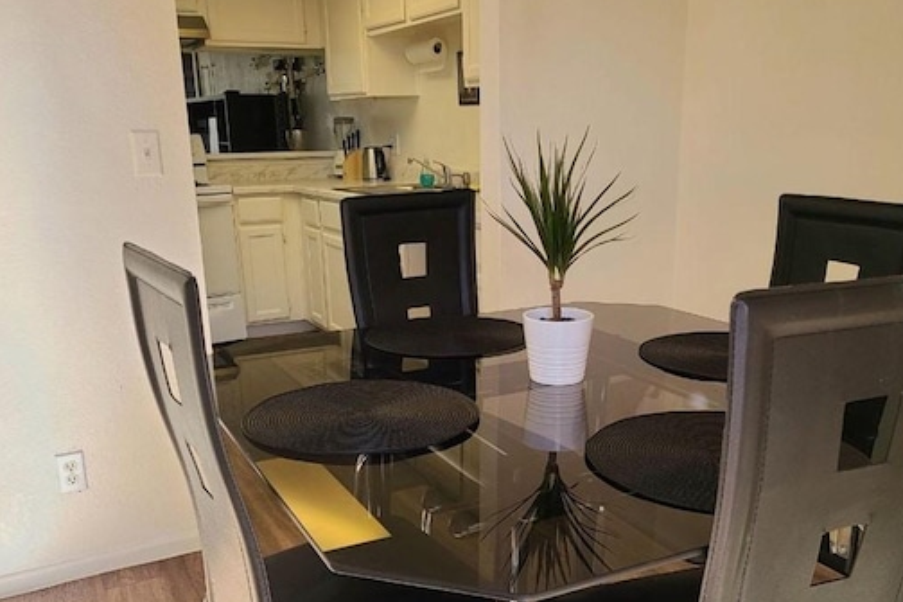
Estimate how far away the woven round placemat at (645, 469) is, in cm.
123.6
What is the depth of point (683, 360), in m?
1.735
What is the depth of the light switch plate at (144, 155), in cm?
221.9
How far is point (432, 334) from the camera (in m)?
1.927
